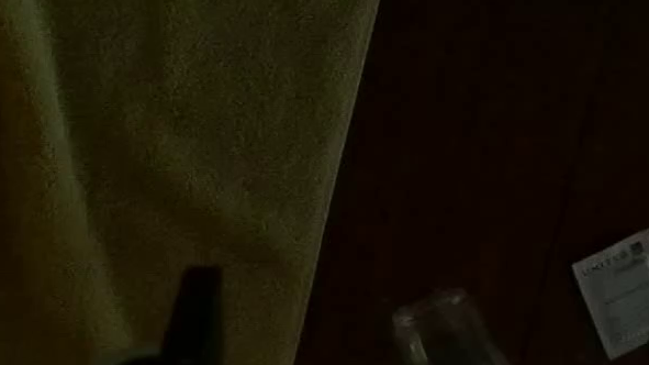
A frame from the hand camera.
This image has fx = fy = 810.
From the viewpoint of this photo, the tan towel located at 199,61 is 52.4 centimetres away.
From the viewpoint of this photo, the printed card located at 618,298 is 59.0 centimetres away.
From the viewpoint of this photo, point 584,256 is 58.5 centimetres away.
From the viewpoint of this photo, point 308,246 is 55.1 centimetres away.
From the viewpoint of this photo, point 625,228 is 58.7 centimetres away.
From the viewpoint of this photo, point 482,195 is 57.0 centimetres away.
